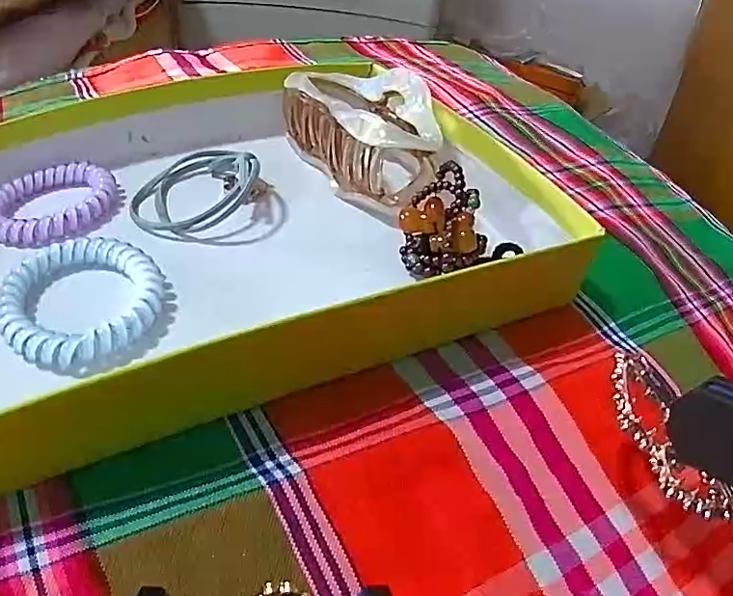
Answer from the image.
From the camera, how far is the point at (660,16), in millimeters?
1153
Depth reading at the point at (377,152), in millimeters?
207
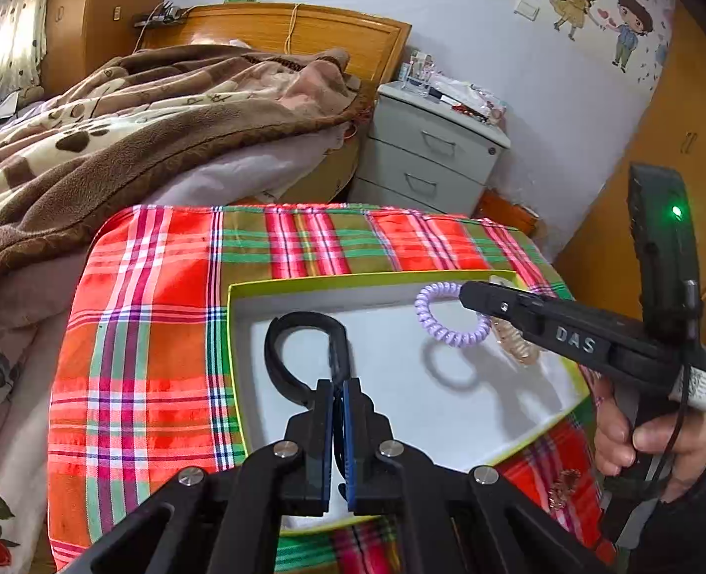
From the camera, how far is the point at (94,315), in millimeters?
164
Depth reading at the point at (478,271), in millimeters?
272
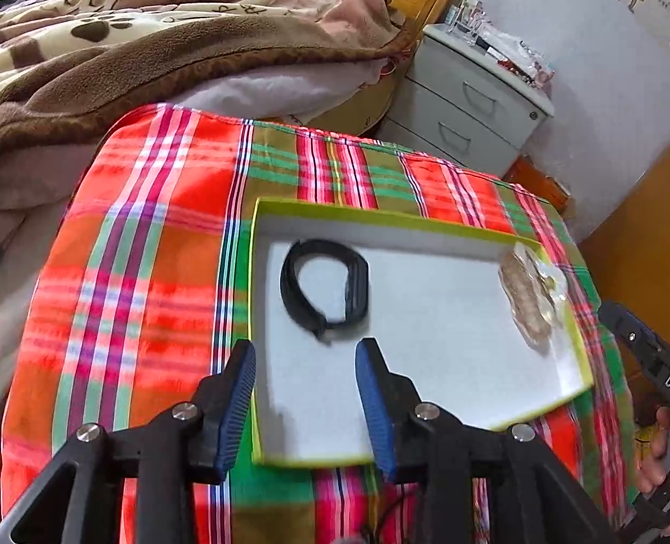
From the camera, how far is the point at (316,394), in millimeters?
174
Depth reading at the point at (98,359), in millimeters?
139
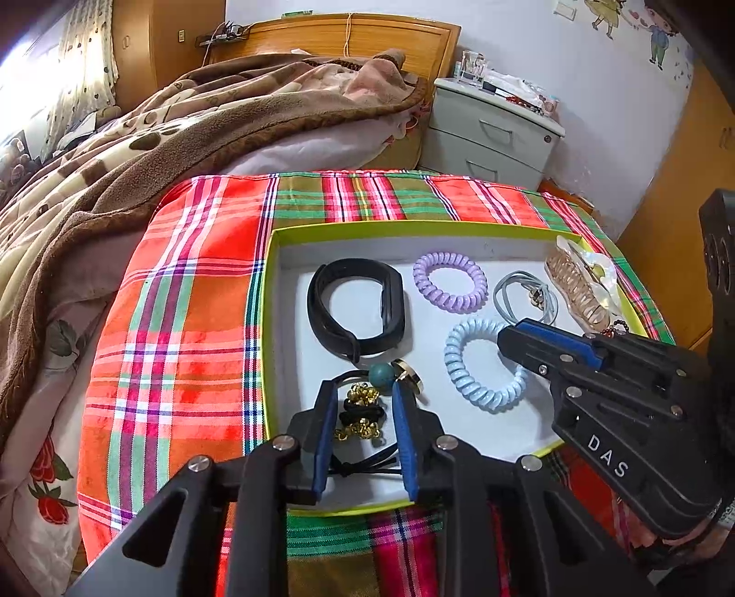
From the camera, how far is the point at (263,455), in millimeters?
70
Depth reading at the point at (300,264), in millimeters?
176
